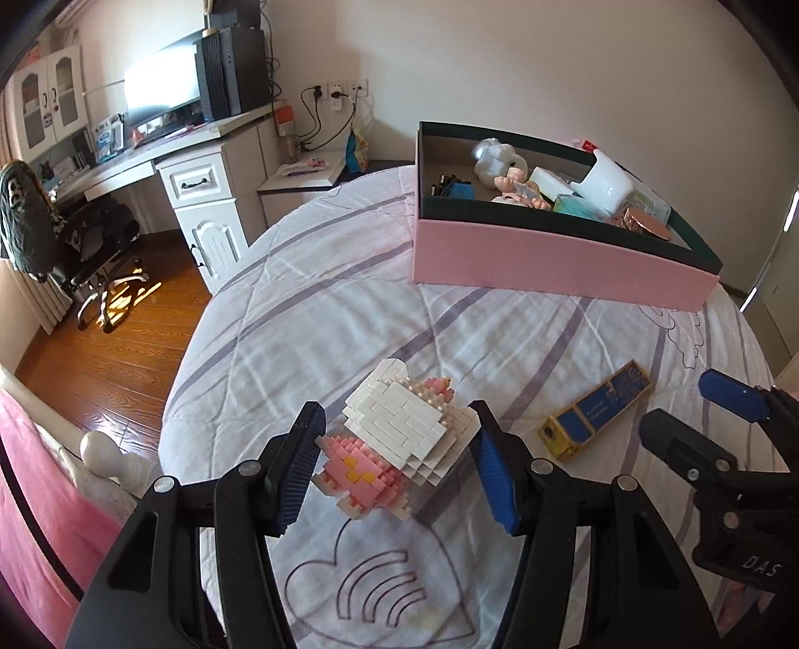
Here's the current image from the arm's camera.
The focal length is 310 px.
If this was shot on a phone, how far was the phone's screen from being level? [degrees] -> 42
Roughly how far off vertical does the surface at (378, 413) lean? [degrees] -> 74
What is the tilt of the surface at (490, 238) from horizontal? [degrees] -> 88
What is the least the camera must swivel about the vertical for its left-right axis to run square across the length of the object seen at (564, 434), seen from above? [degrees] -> 65
